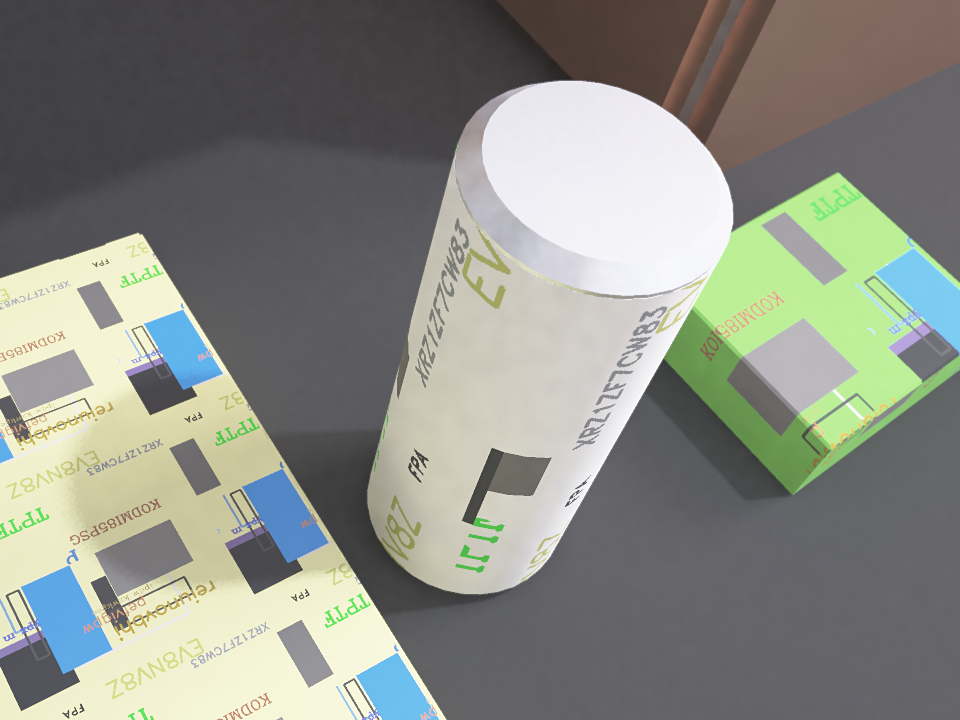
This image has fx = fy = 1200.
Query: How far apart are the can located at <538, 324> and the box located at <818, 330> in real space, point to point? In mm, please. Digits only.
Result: 164
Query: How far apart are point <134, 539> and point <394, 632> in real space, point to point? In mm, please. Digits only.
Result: 71
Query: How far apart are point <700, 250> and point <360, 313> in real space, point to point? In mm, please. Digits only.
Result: 162
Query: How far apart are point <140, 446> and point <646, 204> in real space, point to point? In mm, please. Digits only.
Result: 138
